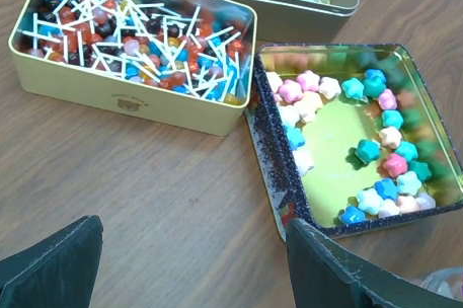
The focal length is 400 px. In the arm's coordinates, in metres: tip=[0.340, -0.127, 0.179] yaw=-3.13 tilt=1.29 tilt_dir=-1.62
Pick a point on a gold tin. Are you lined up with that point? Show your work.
Gold tin: at (291, 20)
Where the gripper would land if it went straight down: (154, 288)
Error right in the image ≈ 0.118 m
Error up in the image ≈ 0.258 m
Image right, in the arm's axes = (cos(yaw), sin(yaw)) = (cos(-3.13), sin(-3.13)) = (-1.000, -0.012)
Image up, in the arm's axes = (-sin(yaw), cos(yaw)) = (0.012, -1.000)
Move = error right · image right + error up · image up = 0.118 · (-1.000, -0.012) + 0.258 · (0.012, -1.000) = (-0.115, -0.259) m
Target = tip + move = (0.340, -0.127) + (-0.115, -0.259) = (0.225, -0.386) m
Distance to move = √((-0.115)² + (-0.259)²) = 0.283 m
Lined up (within 0.02 m)? 0.283 ≥ 0.02, so no
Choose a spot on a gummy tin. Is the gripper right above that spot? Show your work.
Gummy tin: at (45, 77)
Where the gripper would land if it went straight down: (154, 288)
Error right in the image ≈ -0.098 m
Error up in the image ≈ 0.152 m
Image right, in the arm's axes = (cos(yaw), sin(yaw)) = (cos(-3.13), sin(-3.13)) = (-1.000, -0.012)
Image up, in the arm's axes = (-sin(yaw), cos(yaw)) = (0.012, -1.000)
Move = error right · image right + error up · image up = -0.098 · (-1.000, -0.012) + 0.152 · (0.012, -1.000) = (0.100, -0.151) m
Target = tip + move = (0.340, -0.127) + (0.100, -0.151) = (0.440, -0.278) m
Distance to move = √(0.100² + (-0.151)²) = 0.181 m
Lined up (within 0.02 m)? 0.181 ≥ 0.02, so no
